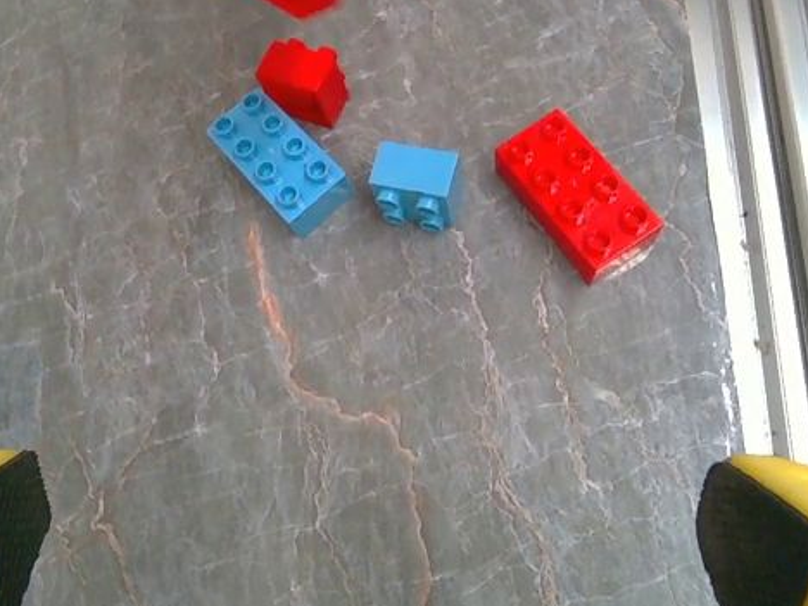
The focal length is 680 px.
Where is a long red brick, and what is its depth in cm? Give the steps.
Pixel: (579, 194)
Endpoints: (524, 129), (629, 257)
Span in pixels = sqrt((629 - 524)^2 + (257 - 129)^2) = 166 px
Actual span: about 6.5 cm
Distance from the camera = focal length * actual span / span in pixels = 680 * 6.5 / 166 = 26.6 cm
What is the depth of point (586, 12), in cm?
31.1
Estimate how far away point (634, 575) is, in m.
0.23
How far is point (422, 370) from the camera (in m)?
0.27
